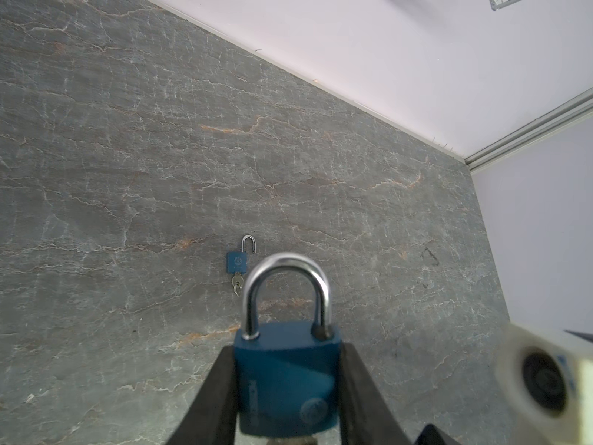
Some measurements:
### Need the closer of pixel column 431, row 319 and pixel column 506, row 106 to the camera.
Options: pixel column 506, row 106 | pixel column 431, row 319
pixel column 431, row 319

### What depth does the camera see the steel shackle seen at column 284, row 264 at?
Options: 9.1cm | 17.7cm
9.1cm

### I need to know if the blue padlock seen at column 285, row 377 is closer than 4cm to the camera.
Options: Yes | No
No

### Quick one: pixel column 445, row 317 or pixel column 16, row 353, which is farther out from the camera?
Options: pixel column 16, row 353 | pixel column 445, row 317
pixel column 445, row 317

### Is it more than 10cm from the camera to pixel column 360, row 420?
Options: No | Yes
No

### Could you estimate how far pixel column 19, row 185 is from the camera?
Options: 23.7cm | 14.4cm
23.7cm

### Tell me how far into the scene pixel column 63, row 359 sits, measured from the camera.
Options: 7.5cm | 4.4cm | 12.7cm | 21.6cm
21.6cm

